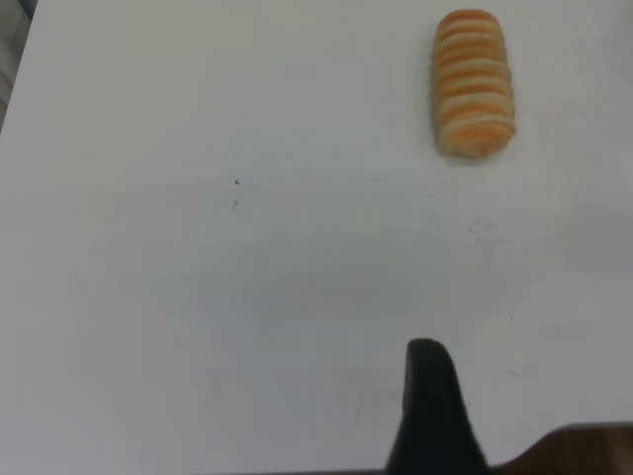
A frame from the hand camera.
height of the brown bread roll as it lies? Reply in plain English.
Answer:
It stands 3.7 centimetres high.
